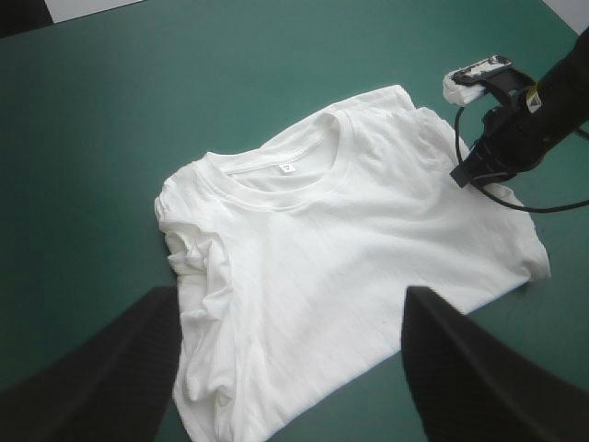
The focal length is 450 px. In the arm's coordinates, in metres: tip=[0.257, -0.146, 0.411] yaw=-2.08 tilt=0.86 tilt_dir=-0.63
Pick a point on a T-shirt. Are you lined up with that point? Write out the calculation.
T-shirt: at (301, 235)
Spot straight below the gripper: (249, 406)
Offset right in the picture ≈ 0.053 m
Offset up in the picture ≈ 0.167 m
Picture right, in the arm's axes = (cos(yaw), sin(yaw)) = (cos(-2.08), sin(-2.08)) = (-0.487, -0.873)
Picture up, in the arm's axes = (-sin(yaw), cos(yaw)) = (0.873, -0.487)
Move = offset right · picture right + offset up · picture up = 0.053 · (-0.487, -0.873) + 0.167 · (0.873, -0.487) = (0.120, -0.128) m
Target = tip + move = (0.257, -0.146) + (0.120, -0.128) = (0.377, -0.274) m
Length of the move = √(0.120² + (-0.128)²) = 0.175 m
Lined up (within 0.02 m)? 0.175 ≥ 0.02, so no
